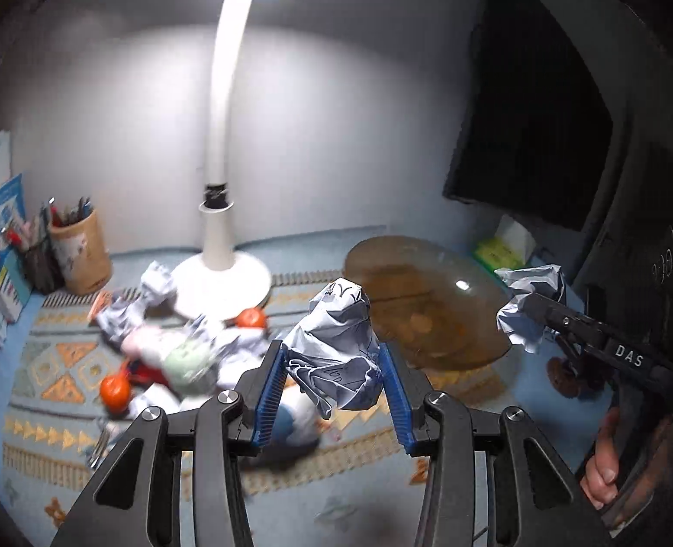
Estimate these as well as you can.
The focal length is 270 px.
The photo places the surface at (x=479, y=268) at a depth of 41.8 cm.
The distance between the camera and the surface at (x=417, y=105) comes out to 40.1 cm.
Seen from the camera, the surface at (x=303, y=299) lies at a depth of 38.5 cm.
The surface at (x=389, y=141) sits 43.3 cm from the camera.
The real-world distance between the surface at (x=350, y=212) and the surface at (x=479, y=268) is approximately 26.0 cm.
The estimated distance from the surface at (x=366, y=196) to the surface at (x=450, y=105) is 26.4 cm.
The photo places the surface at (x=450, y=105) at a depth of 41.6 cm.
